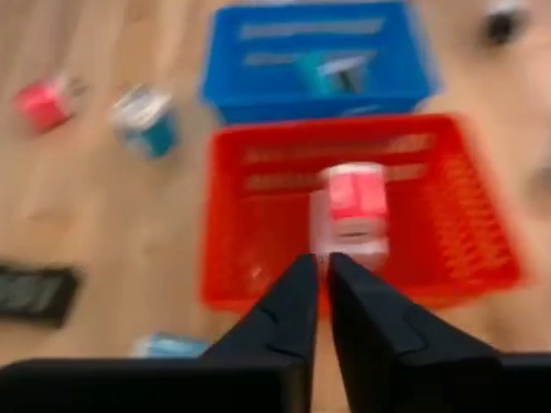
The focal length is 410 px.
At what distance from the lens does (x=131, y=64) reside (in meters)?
0.379

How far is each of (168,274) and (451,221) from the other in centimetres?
17.7

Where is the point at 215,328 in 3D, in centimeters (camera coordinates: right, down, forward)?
(-3.5, 7.0, 23.8)

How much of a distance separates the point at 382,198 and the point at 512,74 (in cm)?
22.4

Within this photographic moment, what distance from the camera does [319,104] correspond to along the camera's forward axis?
0.258 metres

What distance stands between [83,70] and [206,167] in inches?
6.78

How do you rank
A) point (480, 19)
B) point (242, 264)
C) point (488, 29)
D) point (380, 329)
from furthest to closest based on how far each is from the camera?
point (480, 19) → point (488, 29) → point (242, 264) → point (380, 329)

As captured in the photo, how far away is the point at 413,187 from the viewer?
0.911ft

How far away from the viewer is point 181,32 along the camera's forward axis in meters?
0.403

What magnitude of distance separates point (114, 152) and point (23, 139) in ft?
0.261

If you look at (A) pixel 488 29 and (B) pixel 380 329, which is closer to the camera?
(B) pixel 380 329

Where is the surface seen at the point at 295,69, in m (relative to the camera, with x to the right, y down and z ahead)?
(0.018, -0.119, 0.354)

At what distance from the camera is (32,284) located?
0.246 metres

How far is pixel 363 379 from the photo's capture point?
0.258 feet

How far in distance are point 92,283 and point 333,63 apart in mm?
245

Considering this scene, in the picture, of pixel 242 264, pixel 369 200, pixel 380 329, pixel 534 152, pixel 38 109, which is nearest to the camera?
pixel 380 329

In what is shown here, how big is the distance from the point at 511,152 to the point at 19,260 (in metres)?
0.351

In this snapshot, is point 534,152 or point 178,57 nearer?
point 534,152

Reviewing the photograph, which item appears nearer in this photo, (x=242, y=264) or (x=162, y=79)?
(x=242, y=264)

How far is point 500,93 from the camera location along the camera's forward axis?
1.090 feet

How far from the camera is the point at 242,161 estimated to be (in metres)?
0.258

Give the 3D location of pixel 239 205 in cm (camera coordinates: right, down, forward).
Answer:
(-2.3, -0.1, 26.9)

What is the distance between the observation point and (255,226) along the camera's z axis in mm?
270
